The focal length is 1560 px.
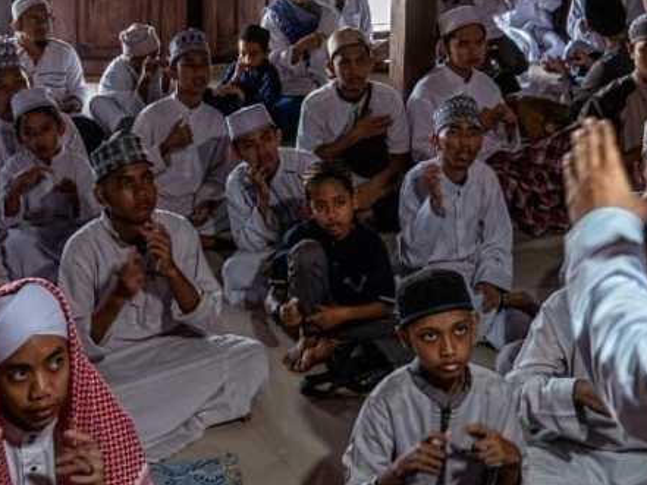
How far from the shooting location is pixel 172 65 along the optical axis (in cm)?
898

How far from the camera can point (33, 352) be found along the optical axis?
11.9 feet

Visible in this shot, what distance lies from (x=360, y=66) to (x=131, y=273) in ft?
9.19

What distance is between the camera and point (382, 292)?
21.5 feet

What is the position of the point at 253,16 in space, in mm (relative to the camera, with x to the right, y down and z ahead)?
(-572, -1835, 12937)

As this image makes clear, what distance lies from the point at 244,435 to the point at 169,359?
0.41 meters

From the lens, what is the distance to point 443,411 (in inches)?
179

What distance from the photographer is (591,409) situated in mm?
5027

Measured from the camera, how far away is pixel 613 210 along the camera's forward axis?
1.91 metres

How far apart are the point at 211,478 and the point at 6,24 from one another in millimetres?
7676

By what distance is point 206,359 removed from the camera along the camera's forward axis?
5952mm

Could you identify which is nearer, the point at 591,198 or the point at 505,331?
the point at 591,198

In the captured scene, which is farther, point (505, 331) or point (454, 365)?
point (505, 331)

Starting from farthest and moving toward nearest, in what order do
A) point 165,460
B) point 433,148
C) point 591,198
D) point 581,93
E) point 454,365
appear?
1. point 581,93
2. point 433,148
3. point 165,460
4. point 454,365
5. point 591,198

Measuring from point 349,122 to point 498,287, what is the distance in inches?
71.4

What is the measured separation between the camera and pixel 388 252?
710 centimetres

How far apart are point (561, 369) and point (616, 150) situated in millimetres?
3378

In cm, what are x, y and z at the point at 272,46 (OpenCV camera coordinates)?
(-34, -132, 1068)

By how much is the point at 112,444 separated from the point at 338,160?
4550 mm

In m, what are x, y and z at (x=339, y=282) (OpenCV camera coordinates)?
(0.07, 0.17, 6.52)

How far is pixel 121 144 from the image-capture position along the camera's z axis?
5.82 metres

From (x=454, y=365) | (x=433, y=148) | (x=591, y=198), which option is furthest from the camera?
(x=433, y=148)

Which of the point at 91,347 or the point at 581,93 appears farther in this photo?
the point at 581,93
